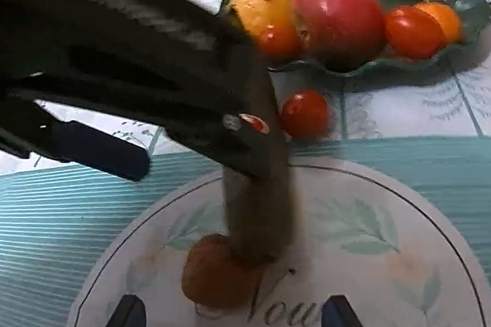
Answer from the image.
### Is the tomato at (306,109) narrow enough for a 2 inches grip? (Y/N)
Y

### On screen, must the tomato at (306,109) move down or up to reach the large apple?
up

